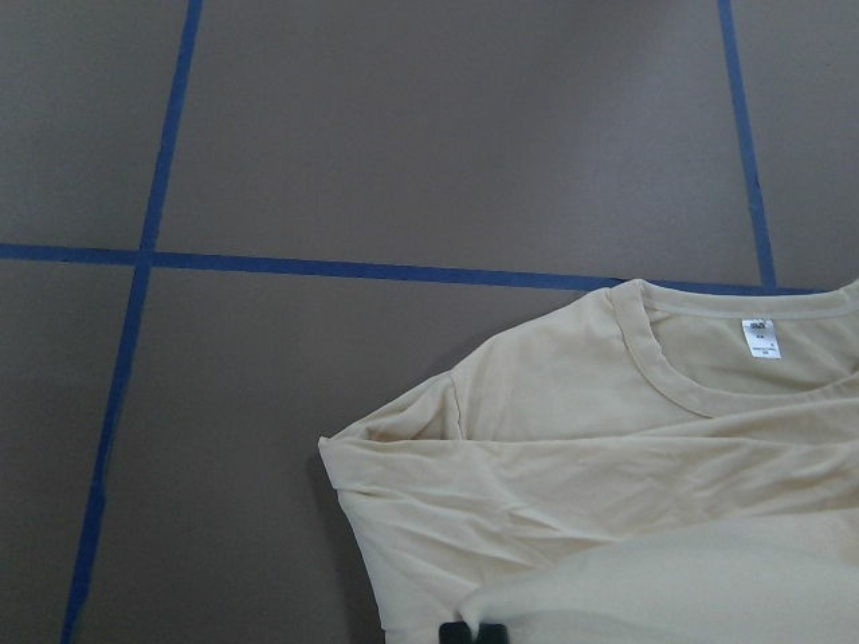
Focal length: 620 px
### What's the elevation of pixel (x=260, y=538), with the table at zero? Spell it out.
Zero centimetres

